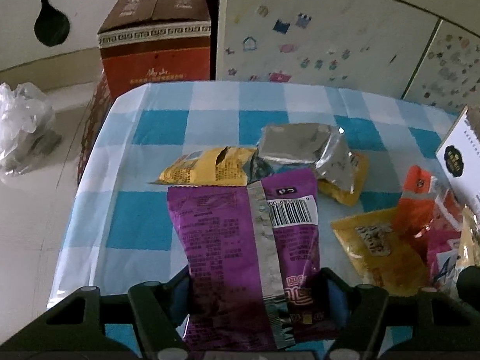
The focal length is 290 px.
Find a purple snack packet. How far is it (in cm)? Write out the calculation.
Position in the image: (242, 260)
Endpoints: (190, 272), (318, 255)
Size in the image = sqrt((318 - 190)**2 + (272 - 255)**2) = 129 px
Real size ~ 6.0 cm
Depth = focal length * real size / size in the image = 290 * 6.0 / 129 = 13.5 cm
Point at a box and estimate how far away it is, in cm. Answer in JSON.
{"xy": [153, 36], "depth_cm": 41.7}
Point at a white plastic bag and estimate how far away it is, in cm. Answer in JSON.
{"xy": [18, 119], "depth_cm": 46.2}
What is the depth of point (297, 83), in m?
0.347
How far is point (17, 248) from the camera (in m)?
0.444
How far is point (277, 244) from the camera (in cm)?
13.4
